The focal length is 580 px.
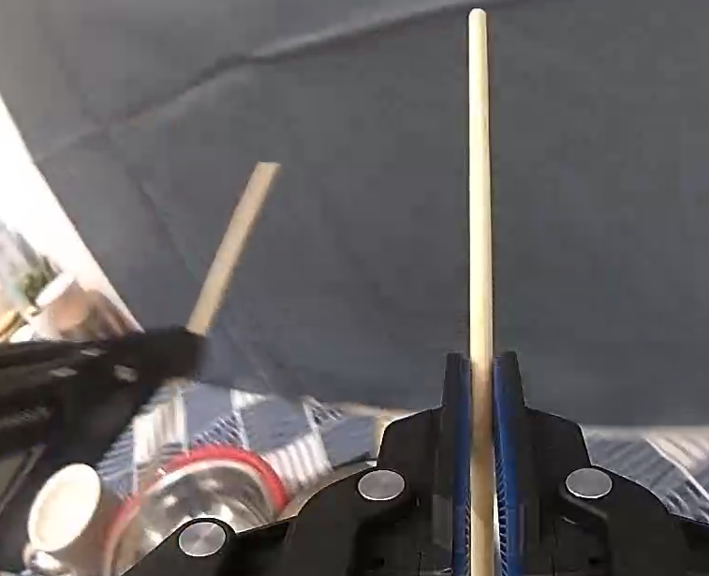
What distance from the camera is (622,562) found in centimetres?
6.1

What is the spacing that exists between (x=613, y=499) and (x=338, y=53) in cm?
25.4

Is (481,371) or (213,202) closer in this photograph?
(481,371)

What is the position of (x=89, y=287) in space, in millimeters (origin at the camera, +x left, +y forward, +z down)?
(323, 647, 6)

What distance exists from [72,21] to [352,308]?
300 millimetres

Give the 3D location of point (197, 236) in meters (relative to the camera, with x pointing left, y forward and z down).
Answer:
(0.127, 0.450, -0.039)

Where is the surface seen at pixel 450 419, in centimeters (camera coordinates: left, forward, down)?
(-1.6, 9.8, 2.3)

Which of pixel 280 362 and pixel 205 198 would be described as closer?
pixel 205 198

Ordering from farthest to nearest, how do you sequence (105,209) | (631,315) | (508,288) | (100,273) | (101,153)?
(100,273), (105,209), (101,153), (508,288), (631,315)

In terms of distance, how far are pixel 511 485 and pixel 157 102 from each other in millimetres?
361

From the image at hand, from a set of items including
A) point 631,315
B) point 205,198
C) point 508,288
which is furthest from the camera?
point 205,198

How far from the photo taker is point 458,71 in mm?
250

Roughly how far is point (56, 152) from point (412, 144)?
38.1cm

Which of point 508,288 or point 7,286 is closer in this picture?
point 508,288

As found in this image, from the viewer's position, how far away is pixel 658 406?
341mm

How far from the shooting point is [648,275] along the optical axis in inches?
10.81

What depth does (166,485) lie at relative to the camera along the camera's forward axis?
18.30 inches

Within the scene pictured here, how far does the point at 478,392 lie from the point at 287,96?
23.7 cm

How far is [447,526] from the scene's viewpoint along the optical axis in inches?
2.97

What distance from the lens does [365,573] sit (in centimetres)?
7.2

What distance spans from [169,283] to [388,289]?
0.819 ft

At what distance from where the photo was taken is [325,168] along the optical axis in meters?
0.331

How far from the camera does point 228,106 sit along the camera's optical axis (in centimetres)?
33.6
